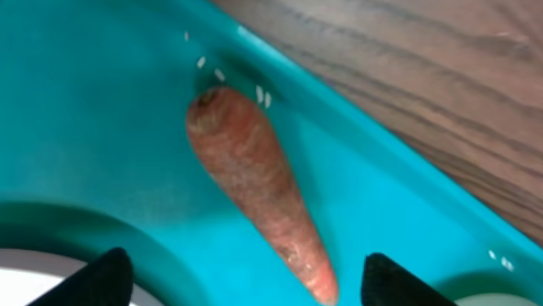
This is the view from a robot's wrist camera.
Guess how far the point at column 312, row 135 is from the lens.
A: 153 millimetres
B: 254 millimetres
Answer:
A
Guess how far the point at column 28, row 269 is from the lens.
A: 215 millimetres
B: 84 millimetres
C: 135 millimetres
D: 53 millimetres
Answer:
C
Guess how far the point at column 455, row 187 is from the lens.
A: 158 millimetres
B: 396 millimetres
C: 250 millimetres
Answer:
A
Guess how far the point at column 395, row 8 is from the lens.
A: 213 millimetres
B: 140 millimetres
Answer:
B
